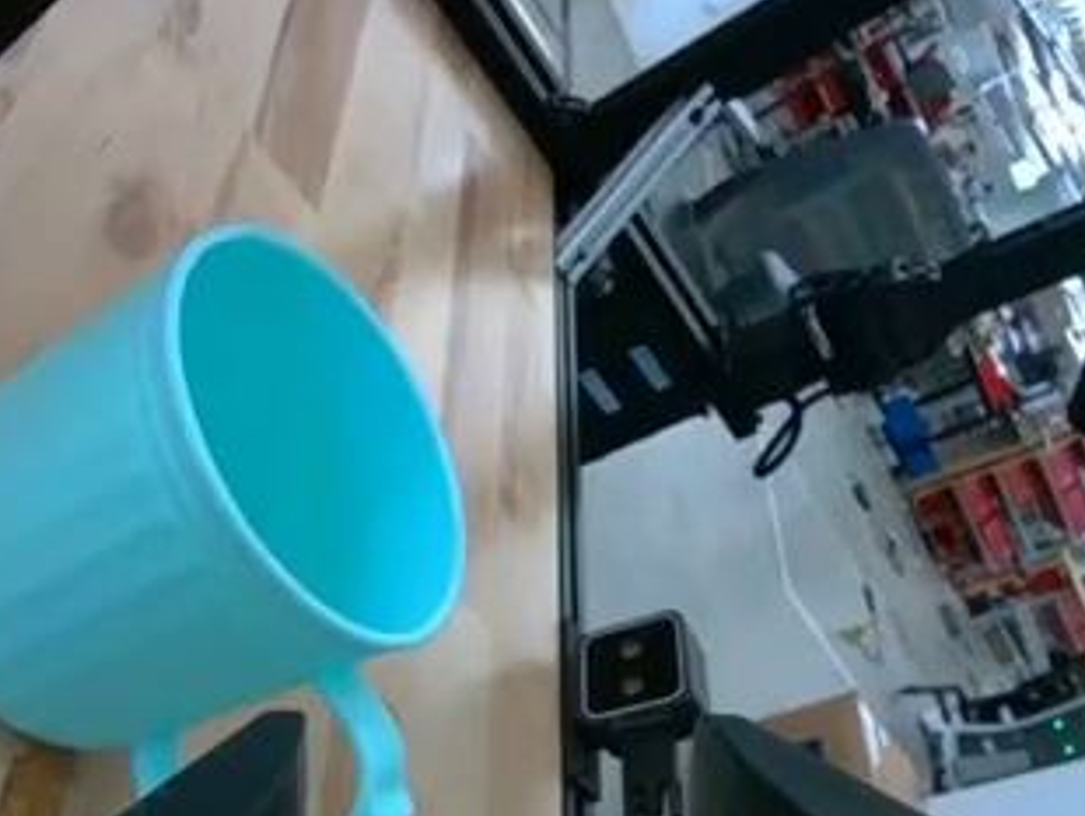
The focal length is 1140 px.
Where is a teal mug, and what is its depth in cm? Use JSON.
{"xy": [187, 506], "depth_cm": 18.7}
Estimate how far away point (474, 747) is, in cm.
40.9
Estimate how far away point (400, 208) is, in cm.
52.9
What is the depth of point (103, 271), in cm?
33.1
